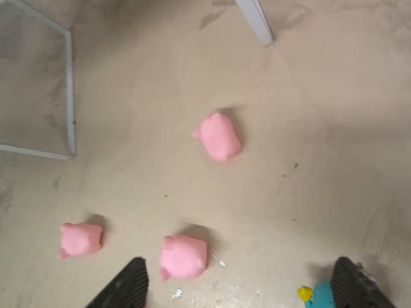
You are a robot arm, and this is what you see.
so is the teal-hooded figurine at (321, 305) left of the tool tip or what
No.

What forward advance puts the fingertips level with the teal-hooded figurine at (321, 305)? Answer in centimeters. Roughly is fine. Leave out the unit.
3

